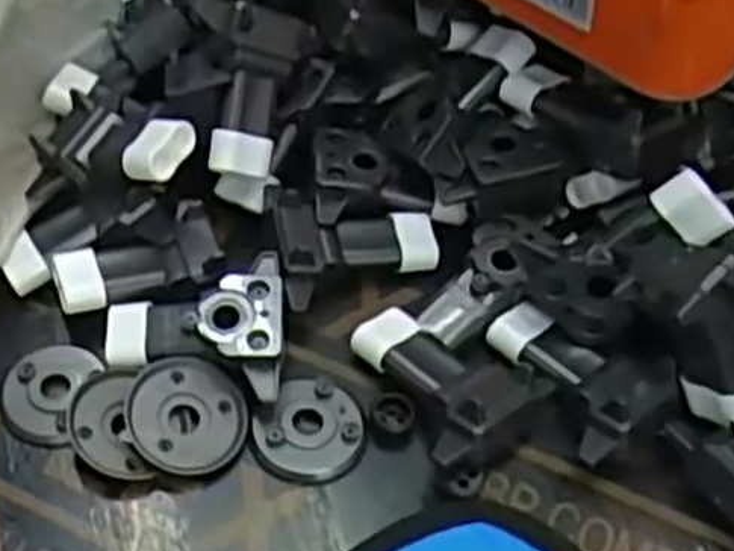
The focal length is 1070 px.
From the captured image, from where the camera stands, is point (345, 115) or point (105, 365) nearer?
point (105, 365)

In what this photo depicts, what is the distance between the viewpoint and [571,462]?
384 millimetres

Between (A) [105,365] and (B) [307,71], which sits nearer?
(A) [105,365]

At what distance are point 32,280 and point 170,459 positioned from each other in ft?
0.310

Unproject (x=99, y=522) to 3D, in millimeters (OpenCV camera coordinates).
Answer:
(-91, 84, 355)

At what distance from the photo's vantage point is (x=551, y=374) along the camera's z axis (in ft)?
1.291

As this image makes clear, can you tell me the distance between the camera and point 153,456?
0.364 m

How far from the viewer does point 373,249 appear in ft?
1.384

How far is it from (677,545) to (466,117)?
178 millimetres

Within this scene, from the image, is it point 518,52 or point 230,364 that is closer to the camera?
point 230,364

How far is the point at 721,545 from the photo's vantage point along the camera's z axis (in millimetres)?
369

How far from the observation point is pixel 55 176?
40.8 cm

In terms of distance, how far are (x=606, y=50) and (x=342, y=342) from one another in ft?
0.460

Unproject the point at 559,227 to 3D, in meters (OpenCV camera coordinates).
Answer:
(0.073, -0.018, 0.426)

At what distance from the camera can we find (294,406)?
0.385 metres

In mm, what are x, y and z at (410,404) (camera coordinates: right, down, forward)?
(15, 47, 387)

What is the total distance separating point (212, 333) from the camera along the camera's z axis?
0.380m

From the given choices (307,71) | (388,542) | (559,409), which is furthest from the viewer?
(307,71)

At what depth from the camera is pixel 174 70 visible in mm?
419

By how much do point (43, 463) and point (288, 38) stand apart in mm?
186

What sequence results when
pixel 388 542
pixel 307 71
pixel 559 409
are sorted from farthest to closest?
pixel 307 71
pixel 559 409
pixel 388 542

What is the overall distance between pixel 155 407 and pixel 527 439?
13.3 cm
